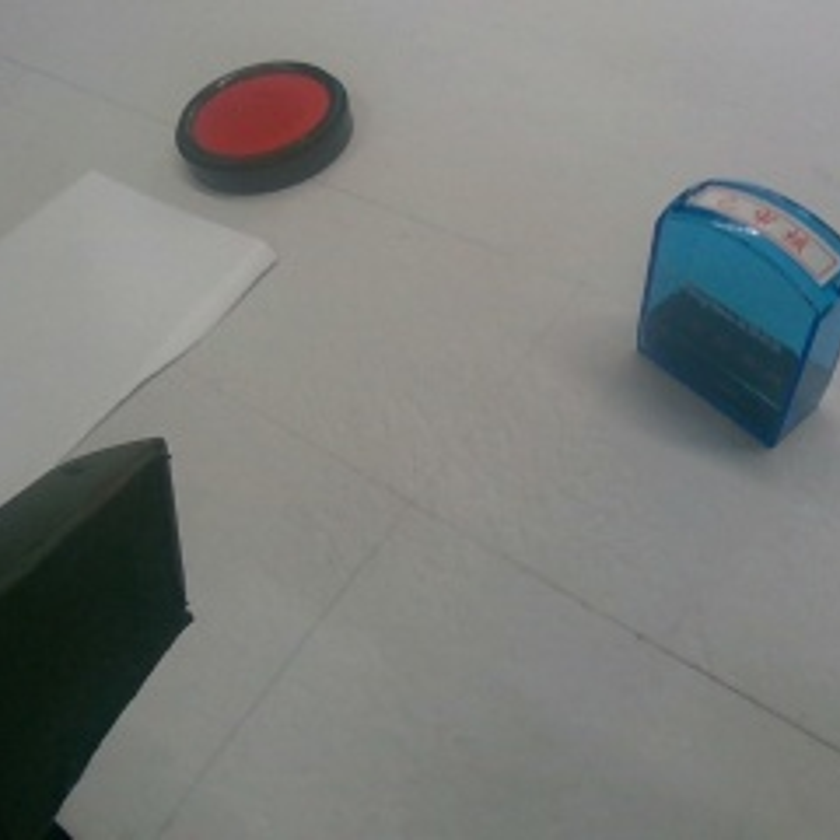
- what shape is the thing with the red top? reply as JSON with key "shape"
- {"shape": "round"}
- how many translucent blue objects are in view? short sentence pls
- There is one translucent blue object in view.
- Report the point-to-point distance between the paper near <19, 358> and the stamp near <754, 313>. Tell me briefly.
- Approximately 23 centimeters.
- How wide is the stamp near <754, 313>, so I know how far to open the claw? Answer in a sentence.
- It measures about 6 centimeters.
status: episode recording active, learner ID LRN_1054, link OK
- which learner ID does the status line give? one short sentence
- The learner ID is LRN_1054.
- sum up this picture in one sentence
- A pale surface with thin seam lines holds a dark round item with a red top, a translucent blue case with a label, and a white sheet at the left, with a black gripper part at the lower left.
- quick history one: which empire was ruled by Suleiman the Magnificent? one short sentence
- Suleiman the Magnificent ruled the Ottoman Empire.
